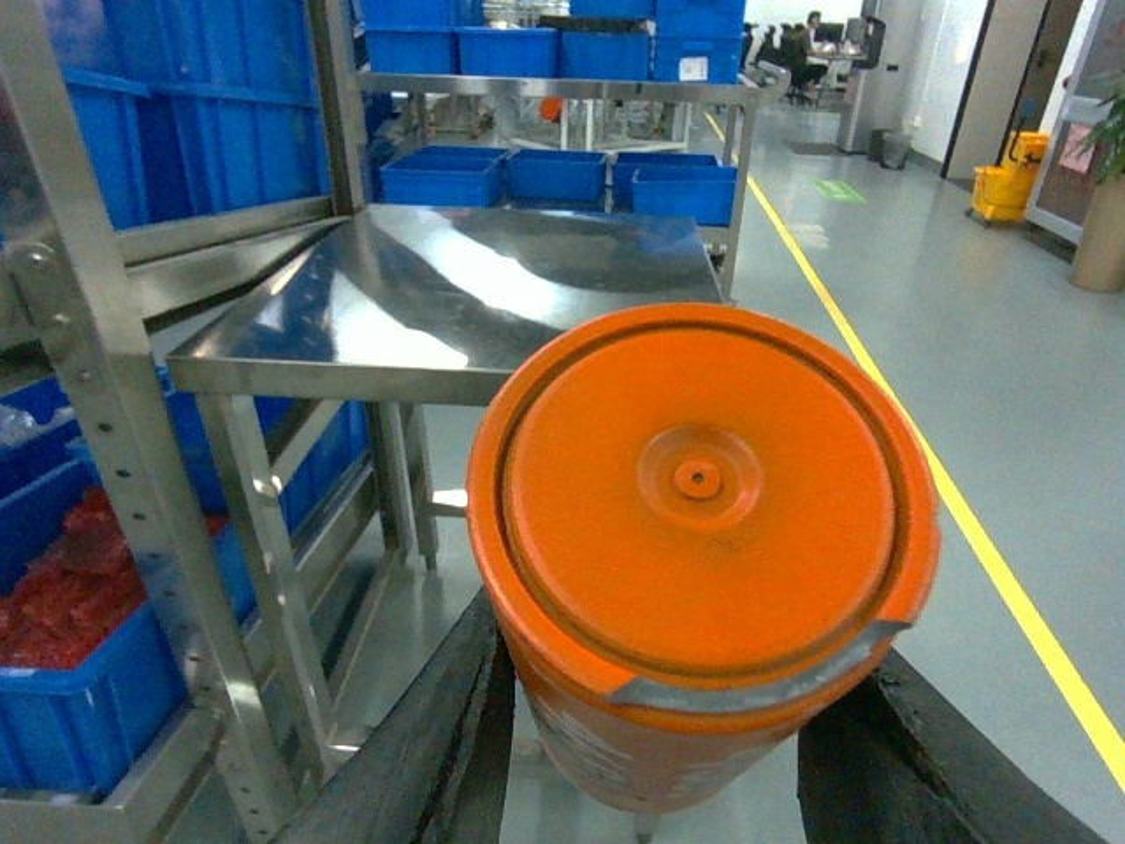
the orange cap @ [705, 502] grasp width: 1.7 in
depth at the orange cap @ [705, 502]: 2.6 in
